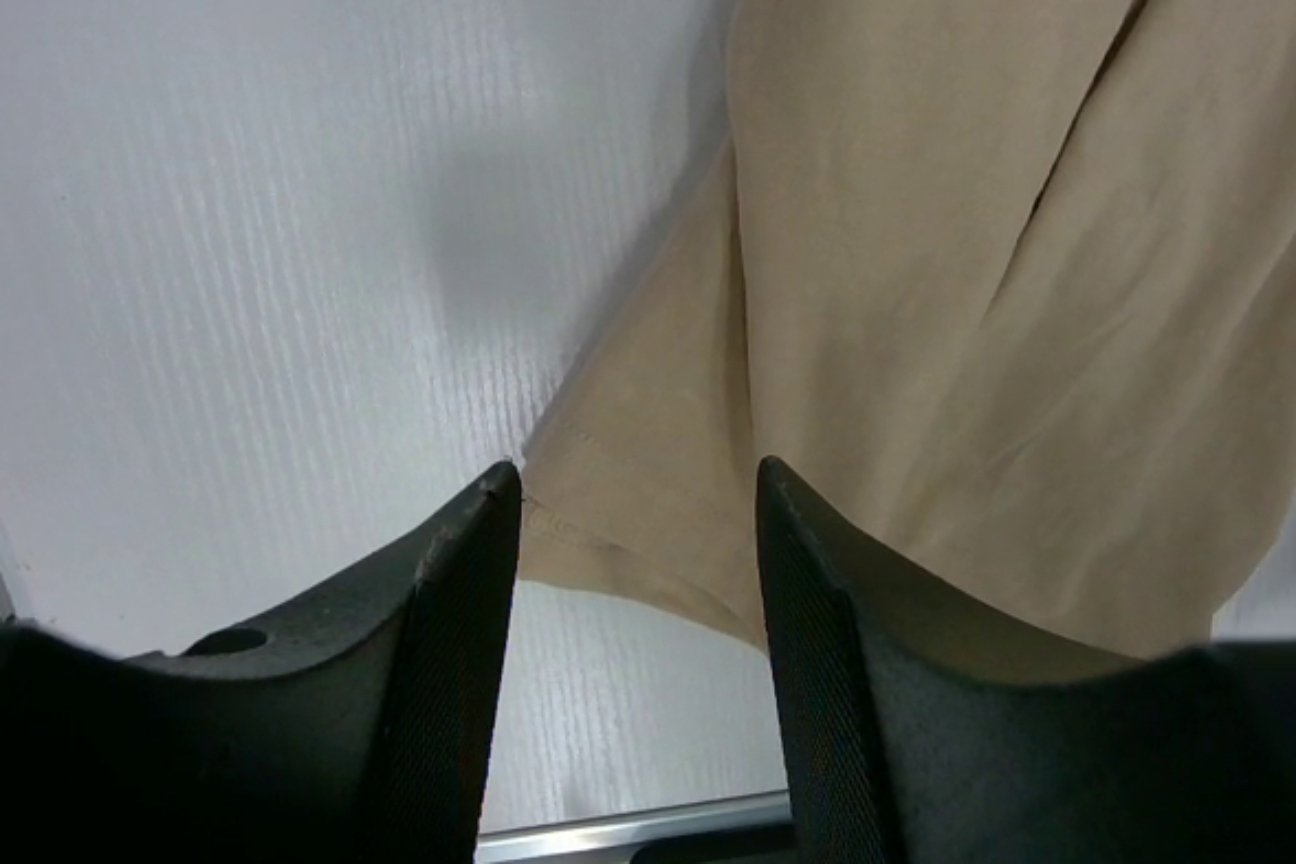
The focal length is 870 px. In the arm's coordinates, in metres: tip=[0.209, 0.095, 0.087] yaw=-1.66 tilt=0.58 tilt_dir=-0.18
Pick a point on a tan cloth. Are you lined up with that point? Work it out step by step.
Tan cloth: pixel (995, 273)
Spot straight below the gripper: (617, 361)
Offset right in the image ≈ 0.097 m
Offset up in the image ≈ 0.021 m
Image right, in the arm's axes = (cos(yaw), sin(yaw)) = (cos(-1.66), sin(-1.66)) = (-0.089, -0.996)
Image up, in the arm's axes = (-sin(yaw), cos(yaw)) = (0.996, -0.089)
Move = offset right × image right + offset up × image up = 0.097 × (-0.089, -0.996) + 0.021 × (0.996, -0.089) = (0.012, -0.098) m
Goal = tip + move = (0.209, 0.095) + (0.012, -0.098) = (0.221, -0.003) m
Length of the move = √(0.012² + (-0.098)²) = 0.099 m
Lined up (within 0.02 m)? 0.099 ≥ 0.02, so no
